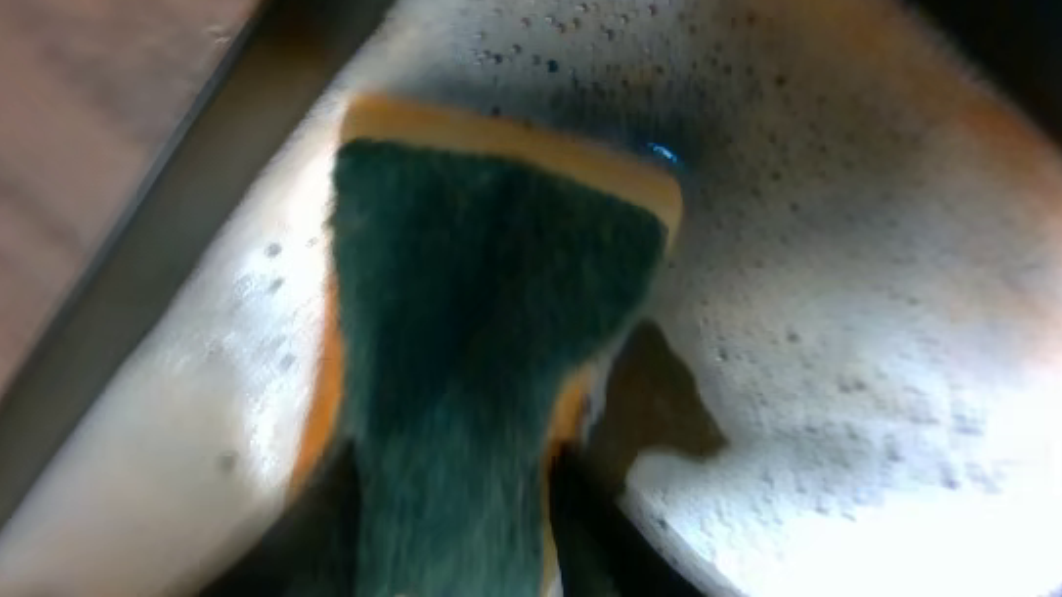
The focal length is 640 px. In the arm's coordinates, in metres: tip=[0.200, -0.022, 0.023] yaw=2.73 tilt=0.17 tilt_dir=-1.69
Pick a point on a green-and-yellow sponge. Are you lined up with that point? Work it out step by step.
Green-and-yellow sponge: pixel (480, 343)
Going straight down, the gripper lands at: (449, 455)
Offset right in the image ≈ 0.004 m
Offset up in the image ≈ 0.018 m
Image right, in the arm's axes = (cos(yaw), sin(yaw)) = (cos(2.73), sin(2.73)) = (-0.916, 0.400)
Image up, in the arm's axes = (-sin(yaw), cos(yaw)) = (-0.400, -0.916)
Move = offset right × image right + offset up × image up = 0.004 × (-0.916, 0.400) + 0.018 × (-0.400, -0.916) = (-0.011, -0.015) m
Target = tip + move = (0.200, -0.022) + (-0.011, -0.015) = (0.189, -0.037) m
Length of the move = √((-0.011)² + (-0.015)²) = 0.019 m
Lined up (within 0.02 m)? 0.019 < 0.02, so yes
